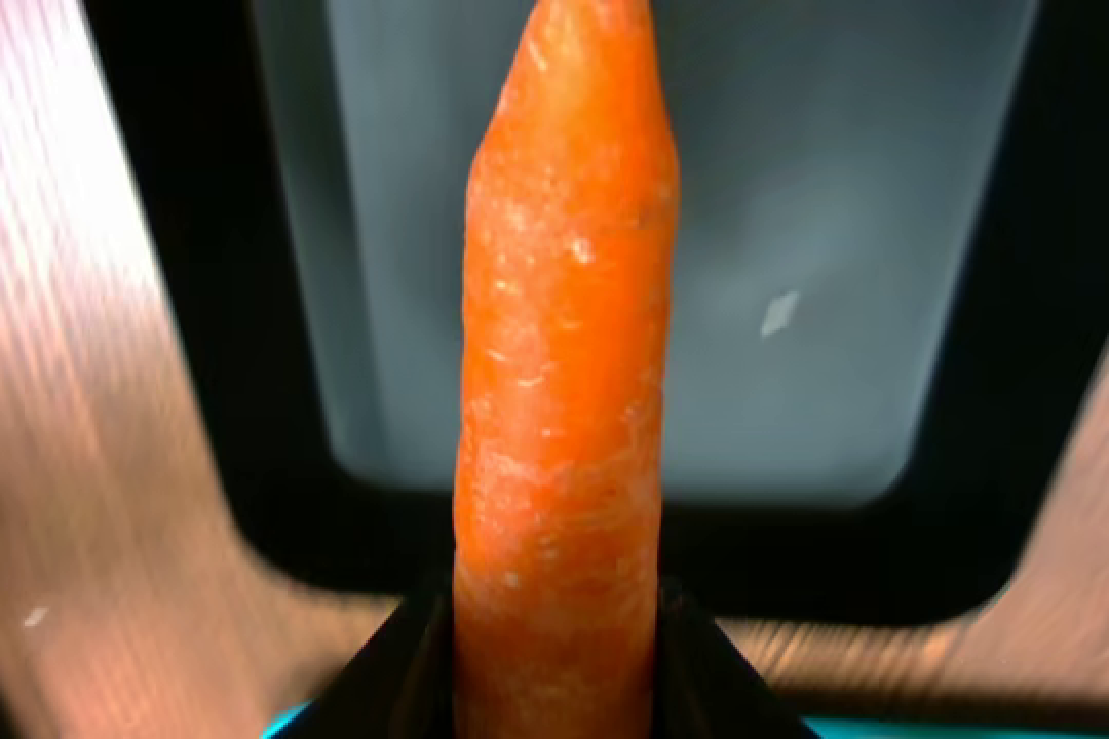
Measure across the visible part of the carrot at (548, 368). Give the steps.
Physical span ≈ 2.3 cm
Endpoints: (462, 365), (663, 374)
Apparent span = √((663 − 462)² + (374 − 365)²) = 201 px
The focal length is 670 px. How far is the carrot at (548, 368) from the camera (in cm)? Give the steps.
Distance = focal length × physical span ÷ apparent span = 670 × 2.3 ÷ 201 = 7.7 cm
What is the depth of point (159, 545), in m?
0.230
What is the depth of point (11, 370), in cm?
20.2
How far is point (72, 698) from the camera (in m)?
0.276
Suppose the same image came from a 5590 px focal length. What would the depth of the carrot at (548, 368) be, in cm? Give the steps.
Distance = focal length × physical span ÷ apparent span = 5590 × 2.3 ÷ 201 = 64.0 cm
